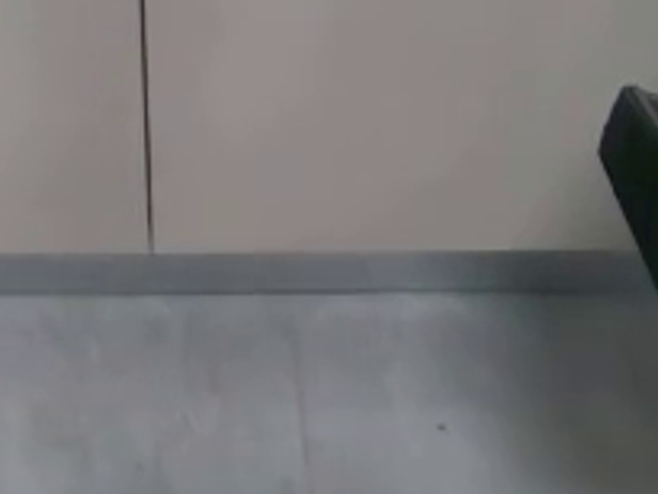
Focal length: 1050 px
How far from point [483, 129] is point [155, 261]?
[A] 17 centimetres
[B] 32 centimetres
B
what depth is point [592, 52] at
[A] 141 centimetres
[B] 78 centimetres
B
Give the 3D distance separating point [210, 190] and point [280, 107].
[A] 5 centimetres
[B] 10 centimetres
B
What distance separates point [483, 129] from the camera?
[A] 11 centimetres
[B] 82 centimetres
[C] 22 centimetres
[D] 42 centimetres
B
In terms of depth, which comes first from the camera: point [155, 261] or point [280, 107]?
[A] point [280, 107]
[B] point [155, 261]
A
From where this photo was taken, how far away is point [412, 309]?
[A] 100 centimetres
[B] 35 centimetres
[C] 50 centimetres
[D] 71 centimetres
A
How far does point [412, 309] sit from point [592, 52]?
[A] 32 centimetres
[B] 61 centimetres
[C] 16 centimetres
A
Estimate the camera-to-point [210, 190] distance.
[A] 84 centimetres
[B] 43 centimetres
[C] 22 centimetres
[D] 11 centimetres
A
